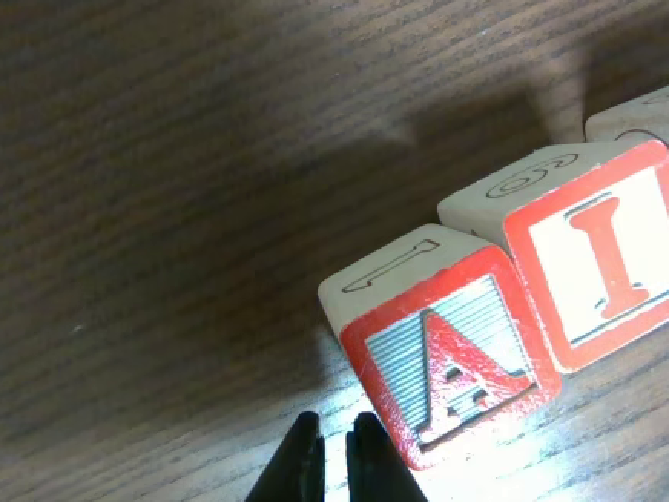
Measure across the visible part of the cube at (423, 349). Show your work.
Real span ≈ 2.9 cm
Opposite edges: (362, 382), (525, 296)
Apparent span = √((525 - 362)² + (382 - 296)²) = 184 px
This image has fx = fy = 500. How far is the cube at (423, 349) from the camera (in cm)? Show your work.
Depth = focal length · real span / apparent span = 500 · 2.9 / 184 = 7.9 cm
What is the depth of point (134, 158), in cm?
9.5
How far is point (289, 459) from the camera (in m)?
0.075
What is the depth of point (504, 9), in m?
0.100
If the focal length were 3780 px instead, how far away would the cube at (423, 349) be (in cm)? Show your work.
Depth = focal length · real span / apparent span = 3780 · 2.9 / 184 = 59.6 cm
